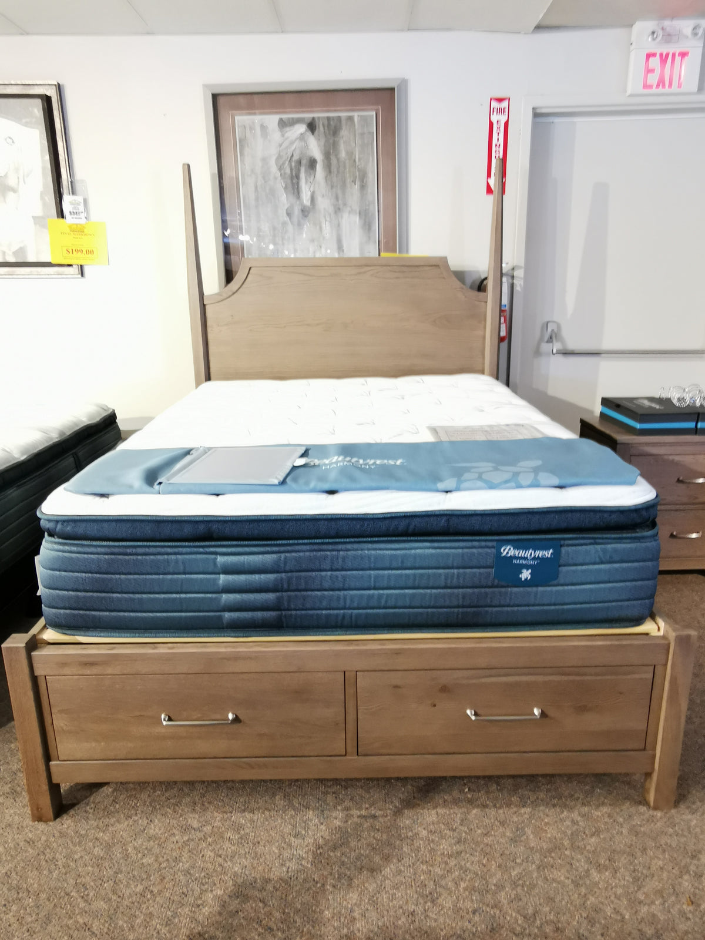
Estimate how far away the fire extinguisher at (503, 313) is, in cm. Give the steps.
Opposite edges: (481, 278), (507, 339)
Physical size ≈ 29.5 cm
Apparent size = √((507 − 481)² + (339 − 278)²) = 66 px
Focal length ≈ 630 px
Depth = focal length × physical size / apparent size = 630 × 29.5 / 66 = 281.6 cm
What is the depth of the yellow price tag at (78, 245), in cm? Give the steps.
Opposite edges: (49, 242), (107, 242)
Physical size ≈ 25.1 cm
Apparent size = 107 − 49 = 58 px
Depth = focal length × physical size / apparent size = 630 × 25.1 / 58 = 272.6 cm
